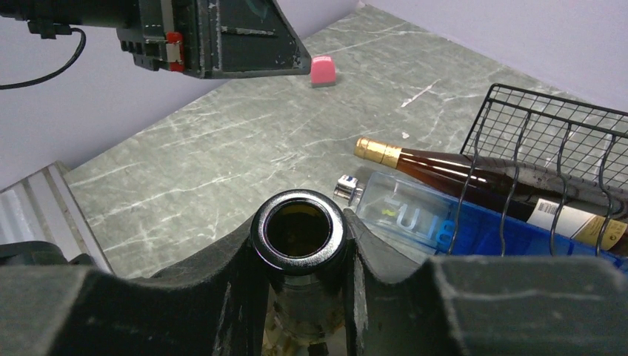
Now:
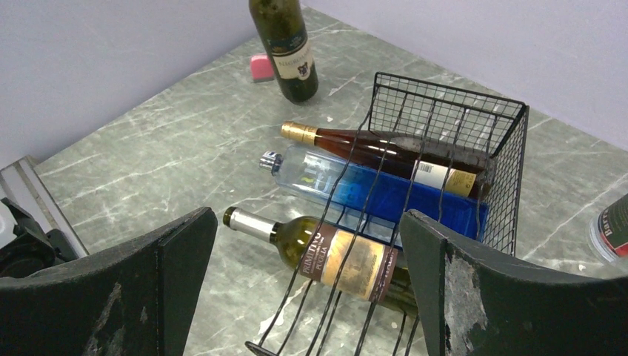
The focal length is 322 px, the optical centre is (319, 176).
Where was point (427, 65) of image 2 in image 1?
[516, 75]
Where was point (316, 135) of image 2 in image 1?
[400, 157]
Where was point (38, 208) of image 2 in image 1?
[65, 225]
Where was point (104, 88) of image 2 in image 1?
[145, 88]
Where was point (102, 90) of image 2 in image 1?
[143, 89]
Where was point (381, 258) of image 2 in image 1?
hidden
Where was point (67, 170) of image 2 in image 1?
[100, 180]
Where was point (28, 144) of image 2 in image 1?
[59, 149]
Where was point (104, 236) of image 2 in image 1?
[140, 267]
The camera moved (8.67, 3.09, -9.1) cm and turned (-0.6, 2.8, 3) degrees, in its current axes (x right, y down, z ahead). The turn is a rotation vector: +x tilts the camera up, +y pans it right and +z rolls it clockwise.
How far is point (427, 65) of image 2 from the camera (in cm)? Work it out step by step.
Same point in image 1: (516, 75)
Lens distortion: small
Without the rotation = (516, 75) rotated by (0.6, -2.8, -3) degrees = (490, 65)
Disparity in x = 490 − 427 = 63 px
Pixels from centre = 490 − 319 = 171 px
Depth = (focal length × move right − pixels from centre × move ahead) ÷ disparity = (322 × 8.67 − 171 × (-9.1)) ÷ 63 = (2791.74 − (-1556.1)) ÷ 63 = 4347.84 ÷ 63 = 69.0 cm
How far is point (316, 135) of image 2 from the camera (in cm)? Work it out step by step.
Same point in image 1: (400, 157)
Lens distortion: small
Without the rotation = (400, 157) rotated by (0.6, -2.8, -3) degrees = (382, 150)
Disparity in x = 382 − 316 = 66 px
Pixels from centre = 382 − 319 = 63 px
Depth = (focal length × move right − pixels from centre × move ahead) ÷ disparity = (322 × 8.67 − 63 × (-9.1)) ÷ 66 = (2791.74 − (-573.3)) ÷ 66 = 3365.04 ÷ 66 = 51.0 cm
